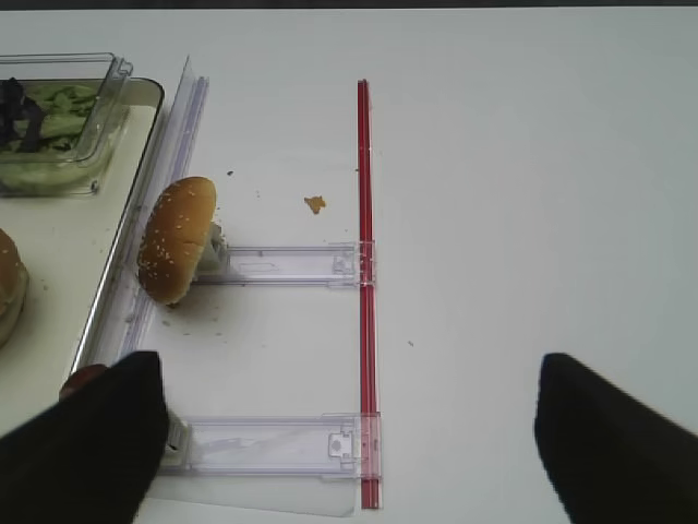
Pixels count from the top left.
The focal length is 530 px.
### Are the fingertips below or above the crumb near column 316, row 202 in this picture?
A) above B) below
B

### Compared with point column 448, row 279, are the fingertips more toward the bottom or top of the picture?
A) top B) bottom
B

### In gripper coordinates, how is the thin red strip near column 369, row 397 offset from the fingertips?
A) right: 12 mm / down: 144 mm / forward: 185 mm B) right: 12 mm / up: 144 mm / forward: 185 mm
A

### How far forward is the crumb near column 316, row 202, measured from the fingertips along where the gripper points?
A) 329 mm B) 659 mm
A

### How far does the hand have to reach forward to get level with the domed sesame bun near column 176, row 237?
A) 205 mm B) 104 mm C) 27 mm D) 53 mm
A

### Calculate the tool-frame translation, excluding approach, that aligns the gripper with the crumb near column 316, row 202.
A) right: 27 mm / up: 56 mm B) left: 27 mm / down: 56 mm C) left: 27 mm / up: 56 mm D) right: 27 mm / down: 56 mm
B

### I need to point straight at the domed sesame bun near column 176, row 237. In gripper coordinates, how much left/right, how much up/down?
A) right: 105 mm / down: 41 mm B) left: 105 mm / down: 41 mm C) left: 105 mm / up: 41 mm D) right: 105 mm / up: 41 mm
B

